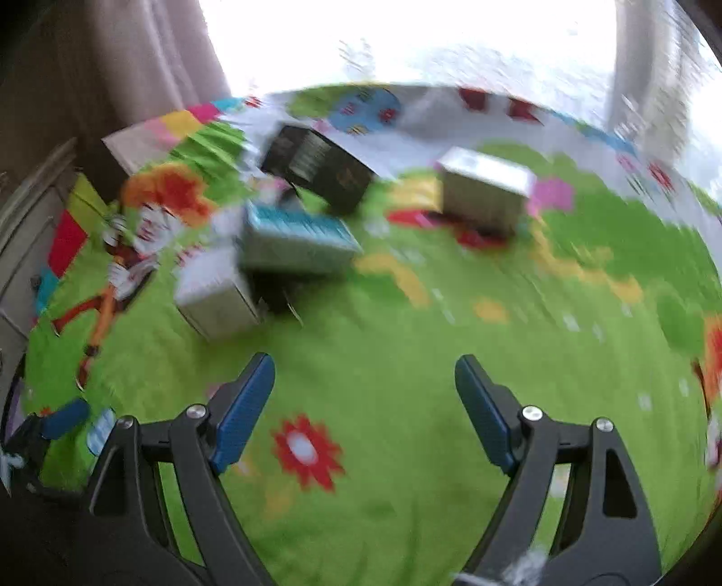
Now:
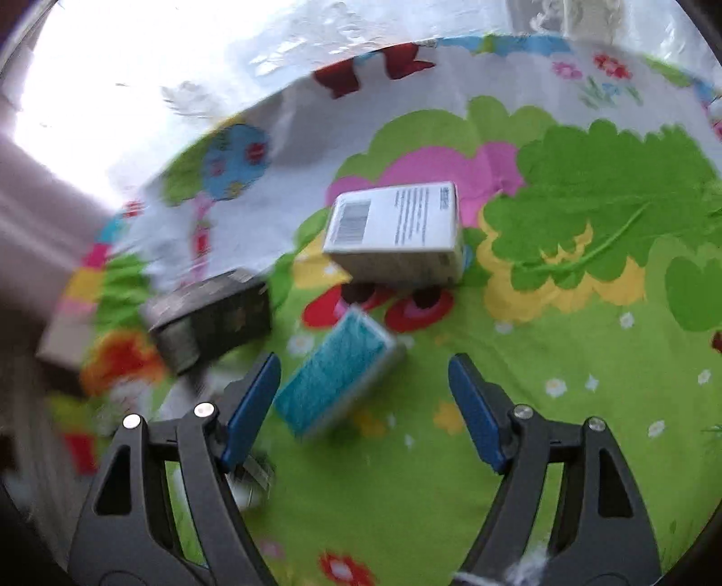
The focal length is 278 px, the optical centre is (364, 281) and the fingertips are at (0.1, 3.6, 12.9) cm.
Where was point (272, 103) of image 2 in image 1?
[418, 90]
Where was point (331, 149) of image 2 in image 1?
[446, 138]
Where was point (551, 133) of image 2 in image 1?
[601, 192]
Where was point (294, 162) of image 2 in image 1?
[415, 134]
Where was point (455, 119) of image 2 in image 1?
[540, 157]
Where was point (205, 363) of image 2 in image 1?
[302, 188]
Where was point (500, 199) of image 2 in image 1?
[554, 211]
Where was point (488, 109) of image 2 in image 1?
[563, 161]
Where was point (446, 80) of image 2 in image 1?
[543, 133]
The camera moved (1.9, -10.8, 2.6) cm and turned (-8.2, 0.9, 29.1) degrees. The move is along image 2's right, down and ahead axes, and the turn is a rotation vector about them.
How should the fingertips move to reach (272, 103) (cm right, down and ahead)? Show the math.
In image 1: (418, 90)
Lens distortion: too large to triangulate
Estimated depth ≈ 22.5 cm
Right of the camera ≈ -9.1 cm
Down from the camera ≈ -17.8 cm
From the fingertips = (right, down, depth) - fingertips = (-9.1, -17.8, 22.5) - (0.1, 3.6, 12.9) = (-9.2, -21.4, 9.6) cm
Between the fingers? no
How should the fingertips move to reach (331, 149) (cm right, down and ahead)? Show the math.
In image 1: (446, 138)
Lens distortion: too large to triangulate
Estimated depth ≈ 22.4 cm
Right of the camera ≈ -2.9 cm
Down from the camera ≈ -11.7 cm
From the fingertips = (right, down, depth) - fingertips = (-2.9, -11.7, 22.4) - (0.1, 3.6, 12.9) = (-3.0, -15.3, 9.5) cm
Between the fingers? no
